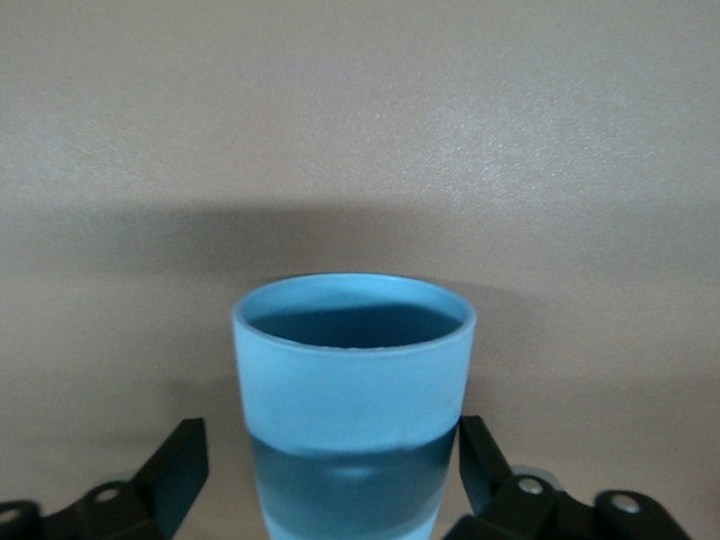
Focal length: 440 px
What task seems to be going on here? Grasping or releasing a cup
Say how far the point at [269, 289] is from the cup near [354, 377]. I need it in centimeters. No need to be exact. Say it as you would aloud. seven centimetres
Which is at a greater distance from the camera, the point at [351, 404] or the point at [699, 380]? the point at [699, 380]
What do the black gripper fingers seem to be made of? They seem to be made of black plastic, with metal screws.
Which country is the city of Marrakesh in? Morocco
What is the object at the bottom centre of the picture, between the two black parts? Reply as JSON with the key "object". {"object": "blue cup"}
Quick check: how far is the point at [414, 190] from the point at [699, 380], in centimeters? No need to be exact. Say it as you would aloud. fourteen centimetres
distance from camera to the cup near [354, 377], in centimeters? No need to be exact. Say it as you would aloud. twelve centimetres
